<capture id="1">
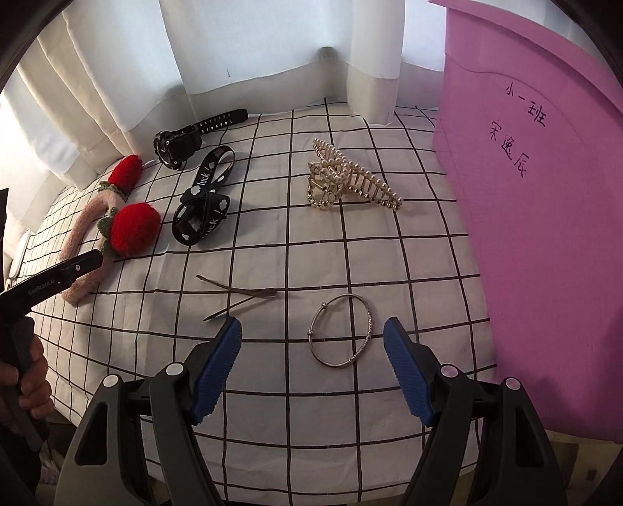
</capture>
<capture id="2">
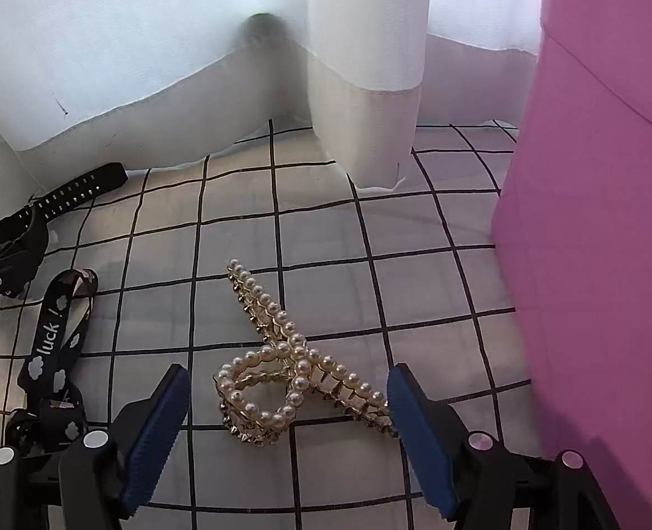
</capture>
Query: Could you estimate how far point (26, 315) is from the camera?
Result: I'd estimate 16.4cm.
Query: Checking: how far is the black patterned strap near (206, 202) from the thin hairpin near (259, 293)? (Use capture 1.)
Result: I get 8.8cm.
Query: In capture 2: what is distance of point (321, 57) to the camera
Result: Roughly 15.3cm.
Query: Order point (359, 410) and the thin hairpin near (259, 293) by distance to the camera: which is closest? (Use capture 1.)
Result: Looks like point (359, 410).
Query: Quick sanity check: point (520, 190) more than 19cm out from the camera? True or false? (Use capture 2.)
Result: False
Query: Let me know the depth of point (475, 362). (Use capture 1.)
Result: About 13.9cm.
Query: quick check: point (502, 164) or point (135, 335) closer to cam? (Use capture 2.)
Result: The closer one is point (135, 335).
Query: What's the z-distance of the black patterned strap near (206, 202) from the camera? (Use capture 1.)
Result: 18.2cm from the camera.
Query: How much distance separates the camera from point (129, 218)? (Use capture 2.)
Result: 19.9cm, roughly.
